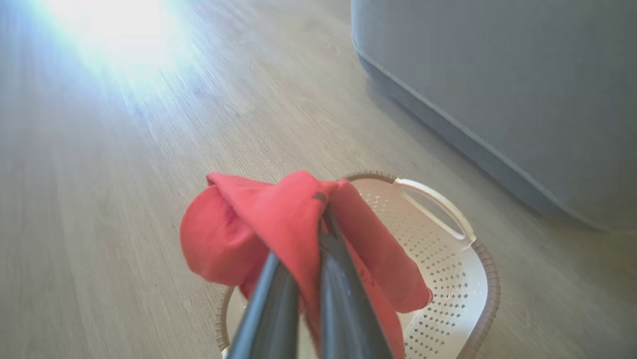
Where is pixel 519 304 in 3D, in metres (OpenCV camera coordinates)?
(0.325, 0.213, 0.375)

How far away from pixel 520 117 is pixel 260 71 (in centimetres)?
61.9

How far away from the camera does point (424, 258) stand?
1.274 ft

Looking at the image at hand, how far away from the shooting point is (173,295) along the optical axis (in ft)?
1.446

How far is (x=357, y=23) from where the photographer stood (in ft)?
1.516

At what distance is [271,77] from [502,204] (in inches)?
24.55

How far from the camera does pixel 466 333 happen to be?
25.2 cm

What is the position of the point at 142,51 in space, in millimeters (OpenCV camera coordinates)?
(-602, -416, 821)

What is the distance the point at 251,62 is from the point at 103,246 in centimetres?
59.0

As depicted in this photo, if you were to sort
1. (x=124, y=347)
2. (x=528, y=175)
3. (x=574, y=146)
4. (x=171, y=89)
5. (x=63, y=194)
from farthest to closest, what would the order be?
1. (x=171, y=89)
2. (x=63, y=194)
3. (x=124, y=347)
4. (x=528, y=175)
5. (x=574, y=146)

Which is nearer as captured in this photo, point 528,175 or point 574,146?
point 574,146

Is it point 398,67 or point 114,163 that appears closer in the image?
point 398,67

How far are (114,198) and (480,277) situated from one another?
717 millimetres

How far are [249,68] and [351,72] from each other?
29.7cm

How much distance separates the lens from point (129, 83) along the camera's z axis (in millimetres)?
745

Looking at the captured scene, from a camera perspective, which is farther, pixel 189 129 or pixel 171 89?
pixel 171 89

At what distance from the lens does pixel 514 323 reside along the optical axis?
0.365m

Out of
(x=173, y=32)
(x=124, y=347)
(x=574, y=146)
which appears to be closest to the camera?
(x=574, y=146)

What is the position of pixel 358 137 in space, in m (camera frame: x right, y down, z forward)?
(0.095, -0.079, 0.557)

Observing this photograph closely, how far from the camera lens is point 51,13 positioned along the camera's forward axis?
108.5 centimetres

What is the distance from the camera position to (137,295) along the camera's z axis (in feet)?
1.472

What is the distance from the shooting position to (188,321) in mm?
418

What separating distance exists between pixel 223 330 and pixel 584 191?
18.28 inches
